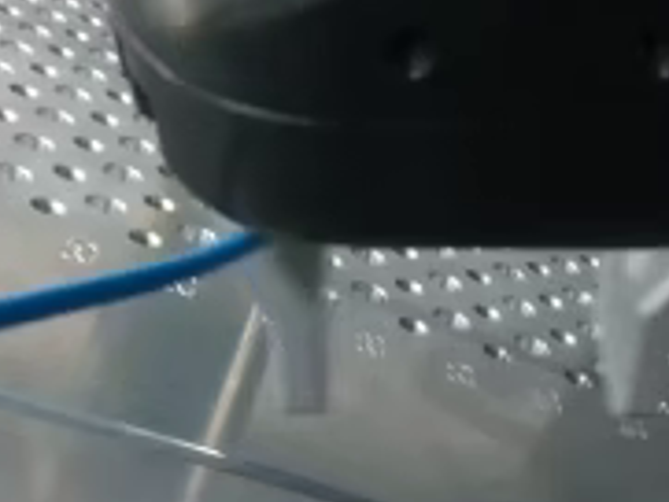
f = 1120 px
Question: which one closer to camera, the surface at (x=260, y=356) or the surface at (x=64, y=492)? Answer in a sentence.
Answer: Comparing the surface at (x=260, y=356) with the surface at (x=64, y=492), the nearer to the camera is the surface at (x=64, y=492).

Question: which one closer to camera, the surface at (x=574, y=411) or the surface at (x=149, y=127)? Answer in a sentence.
Answer: Comparing the surface at (x=574, y=411) with the surface at (x=149, y=127), the nearer to the camera is the surface at (x=574, y=411).

Question: which one closer to camera, the surface at (x=164, y=485) or the surface at (x=249, y=326)? Answer in a sentence.
Answer: Comparing the surface at (x=164, y=485) with the surface at (x=249, y=326), the nearer to the camera is the surface at (x=164, y=485).

